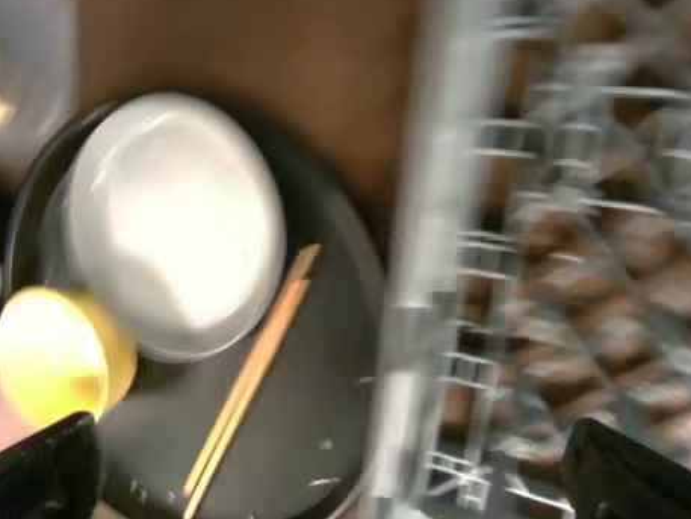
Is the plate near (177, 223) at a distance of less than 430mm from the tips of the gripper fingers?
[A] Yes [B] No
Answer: [A] Yes
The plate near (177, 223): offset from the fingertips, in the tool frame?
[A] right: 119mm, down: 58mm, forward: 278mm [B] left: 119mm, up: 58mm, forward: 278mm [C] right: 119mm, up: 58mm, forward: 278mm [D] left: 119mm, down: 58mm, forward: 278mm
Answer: [D] left: 119mm, down: 58mm, forward: 278mm
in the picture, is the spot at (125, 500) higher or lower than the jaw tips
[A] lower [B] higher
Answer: [A] lower
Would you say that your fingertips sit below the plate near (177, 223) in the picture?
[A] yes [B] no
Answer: [A] yes
